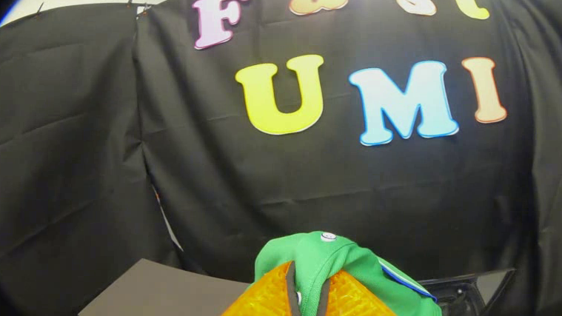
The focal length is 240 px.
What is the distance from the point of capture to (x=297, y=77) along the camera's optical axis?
0.81 metres

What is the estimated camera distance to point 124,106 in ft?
2.89

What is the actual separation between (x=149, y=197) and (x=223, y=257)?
1.497ft

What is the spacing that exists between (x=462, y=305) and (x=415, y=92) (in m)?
0.74

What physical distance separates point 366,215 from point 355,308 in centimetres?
83.2

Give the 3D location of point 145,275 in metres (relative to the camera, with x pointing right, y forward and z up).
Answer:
(-0.337, 0.427, -0.311)

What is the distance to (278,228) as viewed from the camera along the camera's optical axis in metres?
0.94

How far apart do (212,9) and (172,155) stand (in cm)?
73.4

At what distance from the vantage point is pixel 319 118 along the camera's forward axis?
2.690 ft

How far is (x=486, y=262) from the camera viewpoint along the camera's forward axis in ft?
2.40

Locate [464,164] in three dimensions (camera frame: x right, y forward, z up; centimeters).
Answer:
(67.6, 69.4, -2.6)

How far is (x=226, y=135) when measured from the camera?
2.964 feet

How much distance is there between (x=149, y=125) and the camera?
3.082 ft

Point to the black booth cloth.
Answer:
(57, 172)

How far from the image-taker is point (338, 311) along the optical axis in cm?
7.9

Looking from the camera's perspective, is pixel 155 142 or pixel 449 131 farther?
pixel 155 142

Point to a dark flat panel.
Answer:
(161, 309)

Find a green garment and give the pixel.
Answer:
[346,261]

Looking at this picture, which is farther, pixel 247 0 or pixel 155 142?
pixel 155 142
